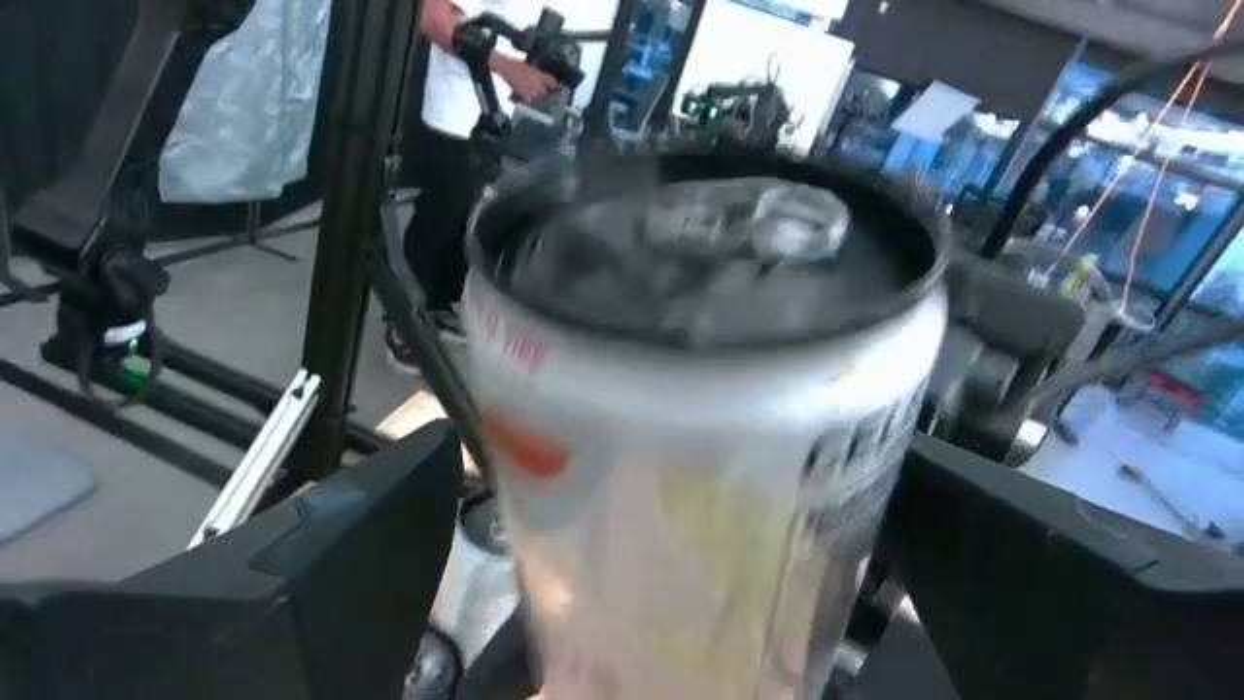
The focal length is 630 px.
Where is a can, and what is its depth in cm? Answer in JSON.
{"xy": [706, 300], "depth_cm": 6.6}
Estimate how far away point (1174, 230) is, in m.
3.491
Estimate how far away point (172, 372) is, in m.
0.608
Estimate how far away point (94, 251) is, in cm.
54.2
